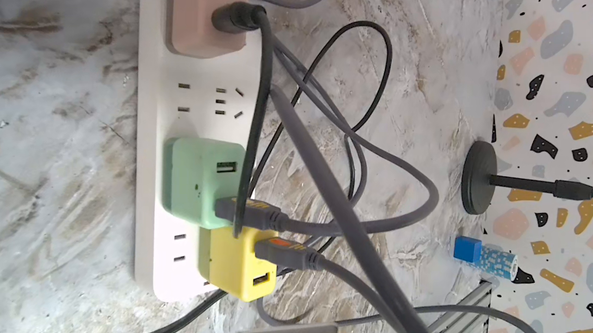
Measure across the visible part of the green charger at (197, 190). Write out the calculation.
Actual size ≈ 4.0 cm
Edges: (192, 222), (206, 139)
Size in pixels = sqrt((206 - 192)^2 + (222 - 139)^2) = 84 px
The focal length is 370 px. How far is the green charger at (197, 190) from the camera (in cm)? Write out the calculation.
Depth = focal length * actual size / size in pixels = 370 * 4.0 / 84 = 17.6 cm
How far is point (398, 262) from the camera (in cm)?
47.1
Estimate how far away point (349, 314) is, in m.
0.405
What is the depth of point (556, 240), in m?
0.657
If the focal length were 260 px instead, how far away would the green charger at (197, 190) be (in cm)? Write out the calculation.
Depth = focal length * actual size / size in pixels = 260 * 4.0 / 84 = 12.4 cm
